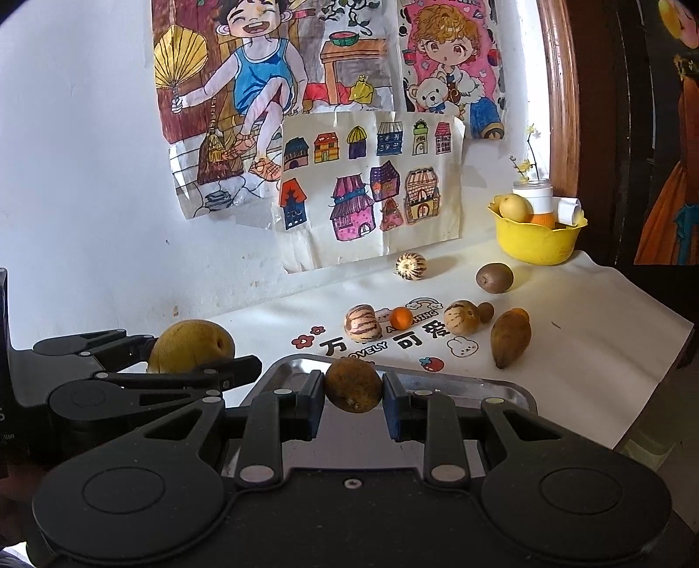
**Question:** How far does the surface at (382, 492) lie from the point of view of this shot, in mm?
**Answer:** 52

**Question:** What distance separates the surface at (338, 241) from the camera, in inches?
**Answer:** 21.9

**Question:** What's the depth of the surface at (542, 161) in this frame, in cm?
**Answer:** 59.2

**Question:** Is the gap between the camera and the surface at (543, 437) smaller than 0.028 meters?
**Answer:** no

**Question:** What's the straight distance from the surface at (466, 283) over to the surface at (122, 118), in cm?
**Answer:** 62.2

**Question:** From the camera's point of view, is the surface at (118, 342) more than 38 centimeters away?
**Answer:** no

